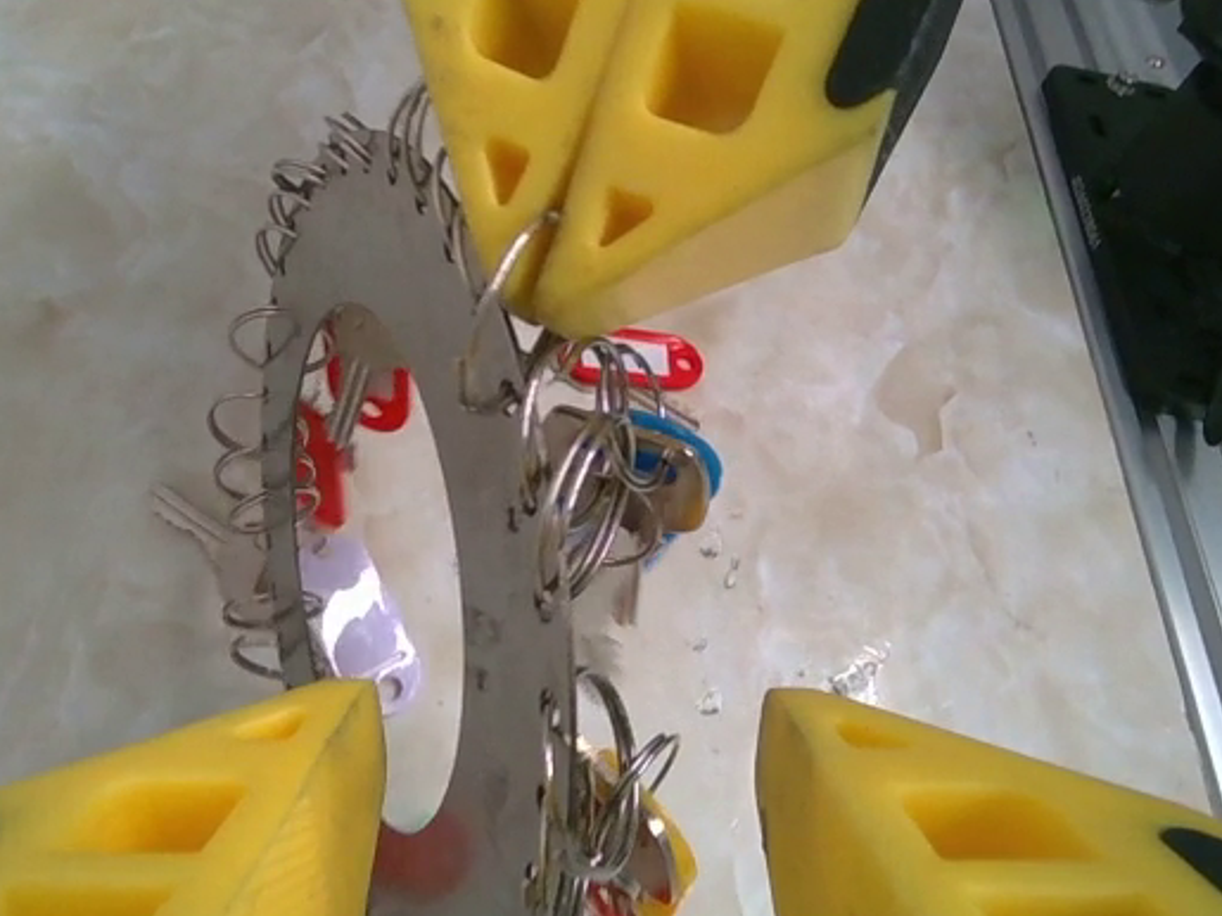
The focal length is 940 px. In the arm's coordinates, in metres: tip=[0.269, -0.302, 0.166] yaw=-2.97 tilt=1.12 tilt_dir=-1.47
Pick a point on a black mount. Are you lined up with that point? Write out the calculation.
Black mount: at (1211, 217)
Where the gripper would land if it went straight down: (561, 756)
Offset right in the picture ≈ 0.263 m
Offset up in the picture ≈ 0.239 m
Picture right, in the arm's axes = (cos(yaw), sin(yaw)) = (cos(-2.97), sin(-2.97)) = (-0.985, -0.171)
Picture up, in the arm's axes = (-sin(yaw), cos(yaw)) = (0.171, -0.985)
Move = offset right · picture right + offset up · picture up = 0.263 · (-0.985, -0.171) + 0.239 · (0.171, -0.985) = (-0.218, -0.280) m
New position = tip + move = (0.269, -0.302) + (-0.218, -0.280) = (0.051, -0.582) m
Distance to move = √((-0.218)² + (-0.280)²) = 0.355 m
Lined up (within 0.02 m)? 0.355 ≥ 0.02, so no
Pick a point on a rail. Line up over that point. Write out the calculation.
Rail: at (1152, 430)
Where the gripper would land if it went straight down: (561, 756)
Offset right in the picture ≈ 0.232 m
Offset up in the picture ≈ 0.163 m
Picture right, in the arm's axes = (cos(yaw), sin(yaw)) = (cos(-2.97), sin(-2.97)) = (-0.985, -0.171)
Picture up, in the arm's axes = (-sin(yaw), cos(yaw)) = (0.171, -0.985)
Move = offset right · picture right + offset up · picture up = 0.232 · (-0.985, -0.171) + 0.163 · (0.171, -0.985) = (-0.201, -0.200) m
New position = tip + move = (0.269, -0.302) + (-0.201, -0.200) = (0.068, -0.502) m
Distance to move = √((-0.201)² + (-0.200)²) = 0.284 m
Lined up to begin with (within 0.02 m)? 0.284 ≥ 0.02, so no
